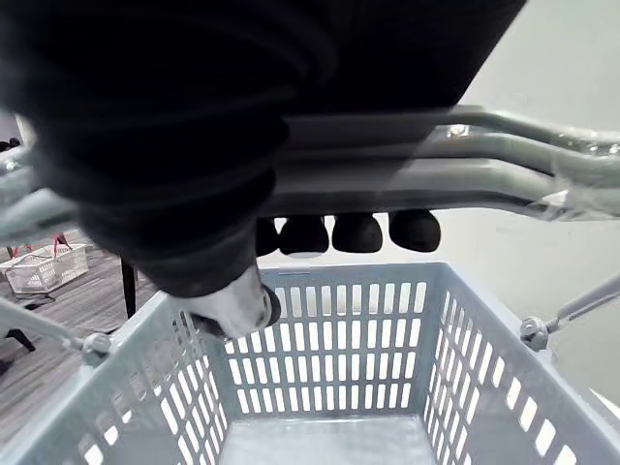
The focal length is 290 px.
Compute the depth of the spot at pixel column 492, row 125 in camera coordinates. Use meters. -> 0.07m
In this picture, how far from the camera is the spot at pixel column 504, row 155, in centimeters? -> 7cm
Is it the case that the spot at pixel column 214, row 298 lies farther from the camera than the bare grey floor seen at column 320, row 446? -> no
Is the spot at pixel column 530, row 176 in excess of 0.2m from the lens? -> no
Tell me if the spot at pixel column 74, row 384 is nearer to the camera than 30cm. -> yes
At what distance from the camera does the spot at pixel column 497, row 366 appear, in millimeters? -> 163mm
